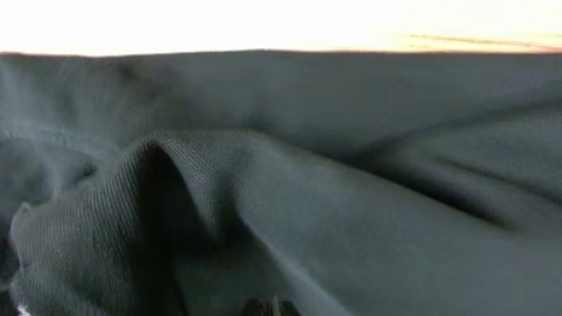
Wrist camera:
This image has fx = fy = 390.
Query: I'd like the distance from the camera to the spot at x=331, y=135.
Result: around 5.7 in
Query: How far does the spot at x=206, y=186 lie from the point of view of this shot?
Result: around 5.6 in
Query: please estimate depth for the spot at x=87, y=165
Result: around 7.1 in
Query: Length of the straight line joining the spot at x=206, y=186 and the spot at x=7, y=117?
Result: around 4.9 in
Query: Give the depth of the spot at x=78, y=6 relative to the camera.
Result: around 7.0 in
Query: Compare the depth of the spot at x=192, y=76 and the spot at x=7, y=117. Which is farther?
Result: the spot at x=7, y=117
Query: How distant is the spot at x=87, y=165 from the spot at x=192, y=76?
Result: around 2.7 in
